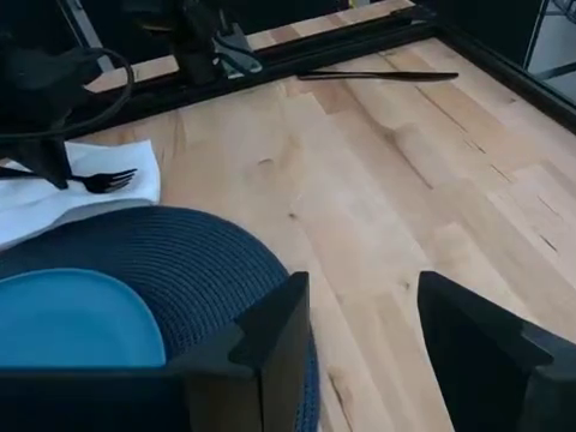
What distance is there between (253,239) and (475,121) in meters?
0.295

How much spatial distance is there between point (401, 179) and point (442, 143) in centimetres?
7.7

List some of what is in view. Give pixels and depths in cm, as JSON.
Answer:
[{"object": "fork", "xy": [90, 180], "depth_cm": 46.8}, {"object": "napkin", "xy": [49, 198], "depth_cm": 46.8}]

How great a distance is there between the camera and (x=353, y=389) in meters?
0.266

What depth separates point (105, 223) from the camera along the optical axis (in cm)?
42.5

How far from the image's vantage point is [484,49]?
527 millimetres

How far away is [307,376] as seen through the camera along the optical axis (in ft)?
0.905

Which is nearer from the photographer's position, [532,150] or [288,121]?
[532,150]

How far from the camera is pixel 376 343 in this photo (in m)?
0.285

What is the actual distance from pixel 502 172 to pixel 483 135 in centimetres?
6.5

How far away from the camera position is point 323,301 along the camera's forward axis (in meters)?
0.317

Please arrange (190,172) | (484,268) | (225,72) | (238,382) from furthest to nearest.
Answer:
(225,72) > (190,172) > (484,268) > (238,382)

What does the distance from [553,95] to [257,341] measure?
50.6cm

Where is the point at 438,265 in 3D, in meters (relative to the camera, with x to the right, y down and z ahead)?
(0.128, 0.042, 0.319)

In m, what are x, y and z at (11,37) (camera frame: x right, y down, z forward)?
(-0.229, -0.148, 0.346)

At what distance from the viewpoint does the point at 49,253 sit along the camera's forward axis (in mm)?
409

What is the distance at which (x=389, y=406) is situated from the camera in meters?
0.254

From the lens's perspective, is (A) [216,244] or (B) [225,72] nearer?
(A) [216,244]
